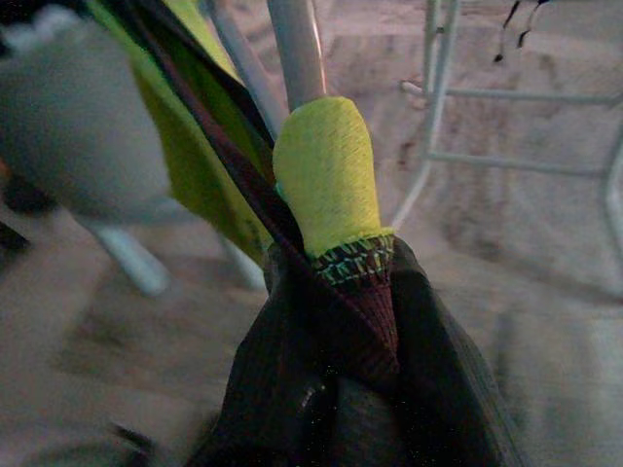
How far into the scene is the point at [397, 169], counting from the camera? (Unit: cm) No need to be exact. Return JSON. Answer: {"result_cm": 102}
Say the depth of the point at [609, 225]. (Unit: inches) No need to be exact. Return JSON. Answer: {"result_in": 30}
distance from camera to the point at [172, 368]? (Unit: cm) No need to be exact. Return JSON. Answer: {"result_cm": 84}
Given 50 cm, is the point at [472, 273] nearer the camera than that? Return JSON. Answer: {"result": false}
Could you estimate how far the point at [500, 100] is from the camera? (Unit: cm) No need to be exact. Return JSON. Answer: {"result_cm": 110}
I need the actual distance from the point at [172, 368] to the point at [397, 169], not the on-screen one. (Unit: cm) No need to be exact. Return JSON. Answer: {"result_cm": 71}
